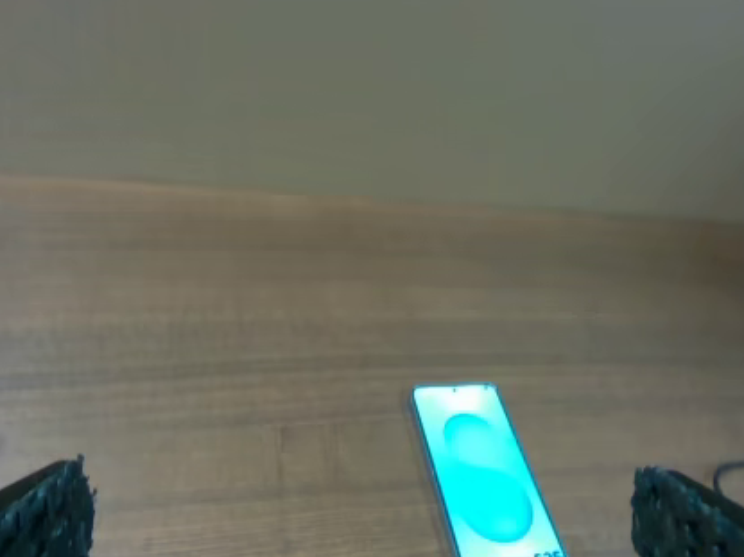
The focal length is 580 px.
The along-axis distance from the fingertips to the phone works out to 188 millimeters.
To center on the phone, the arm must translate right.
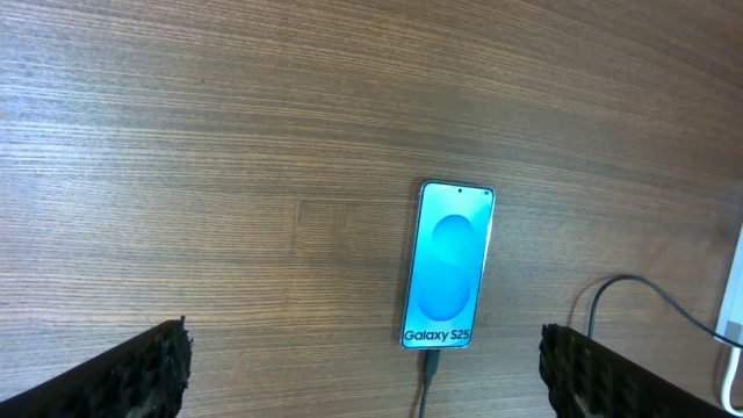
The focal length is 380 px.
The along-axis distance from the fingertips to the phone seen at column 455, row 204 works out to 217 millimeters.
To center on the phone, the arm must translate right.
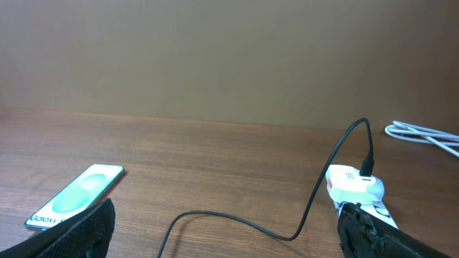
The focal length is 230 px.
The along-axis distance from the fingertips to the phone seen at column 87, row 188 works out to 227 millimeters.
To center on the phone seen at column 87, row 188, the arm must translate left.
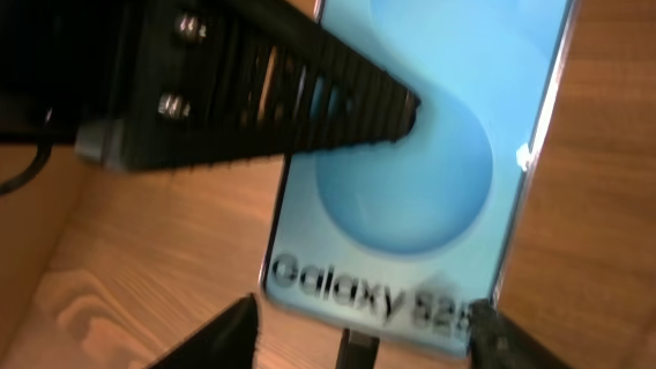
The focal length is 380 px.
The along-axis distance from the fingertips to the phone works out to 24 millimeters.
